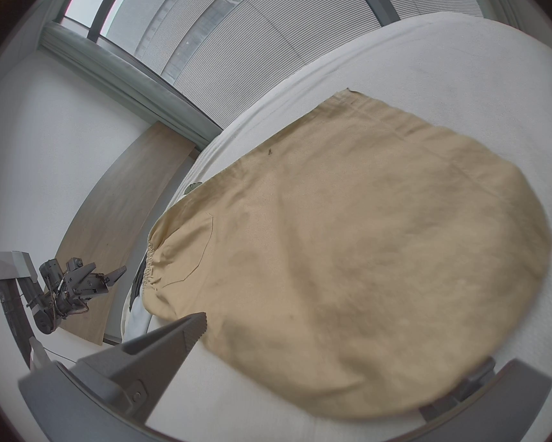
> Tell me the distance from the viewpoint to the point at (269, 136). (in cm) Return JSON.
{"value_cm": 30.5}
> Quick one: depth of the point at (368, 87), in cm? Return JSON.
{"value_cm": 17.0}
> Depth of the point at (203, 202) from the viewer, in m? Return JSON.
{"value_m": 0.252}
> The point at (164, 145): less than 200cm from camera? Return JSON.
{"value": true}
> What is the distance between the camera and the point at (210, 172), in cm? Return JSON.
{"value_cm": 51.1}
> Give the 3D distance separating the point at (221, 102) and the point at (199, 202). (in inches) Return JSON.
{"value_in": 48.4}
